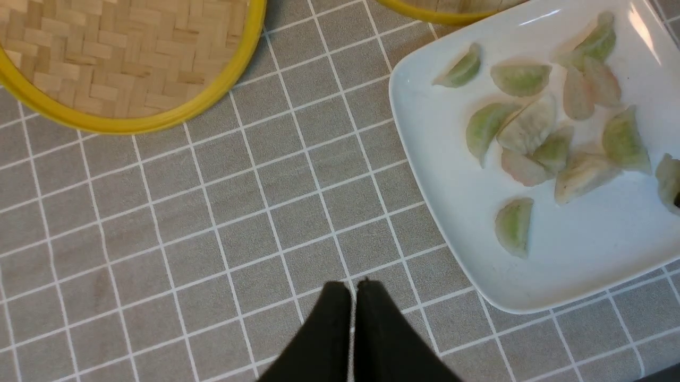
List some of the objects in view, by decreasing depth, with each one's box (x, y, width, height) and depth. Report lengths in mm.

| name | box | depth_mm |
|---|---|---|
| yellow woven bamboo tray | [0, 0, 266, 134] | 433 |
| green dumpling | [434, 43, 47, 45] | 402 |
| green dumpling | [490, 65, 62, 32] | 400 |
| green dumpling | [556, 12, 61, 60] | 390 |
| green dumpling | [466, 103, 54, 65] | 386 |
| white square plate | [389, 0, 291, 314] | 381 |
| green dumpling | [495, 198, 39, 61] | 378 |
| green dumpling | [532, 126, 42, 47] | 377 |
| green dumpling | [602, 106, 50, 69] | 376 |

